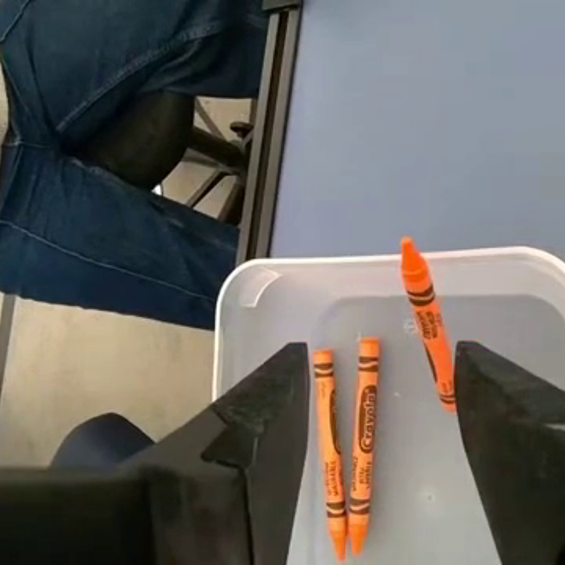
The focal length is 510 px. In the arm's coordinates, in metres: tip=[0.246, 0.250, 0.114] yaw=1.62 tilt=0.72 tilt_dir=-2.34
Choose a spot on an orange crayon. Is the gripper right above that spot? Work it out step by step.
Orange crayon: at (418, 281)
Spot straight below the gripper: (505, 360)
Gap right in the picture ≈ -0.008 m
Gap up in the picture ≈ 0.023 m
Picture right, in the arm's axes = (cos(yaw), sin(yaw)) = (cos(1.62), sin(1.62)) = (-0.049, 0.999)
Picture up, in the arm's axes = (-sin(yaw), cos(yaw)) = (-0.999, -0.049)
Move = gap right · picture right + gap up · picture up = -0.008 · (-0.049, 0.999) + 0.023 · (-0.999, -0.049) = (-0.023, -0.009) m
Goal = tip + move = (0.246, 0.250) + (-0.023, -0.009) = (0.223, 0.241) m
Length of the move = √((-0.023)² + (-0.009)²) = 0.025 m
Lined up (within 0.02 m)? 0.025 ≥ 0.02, so no
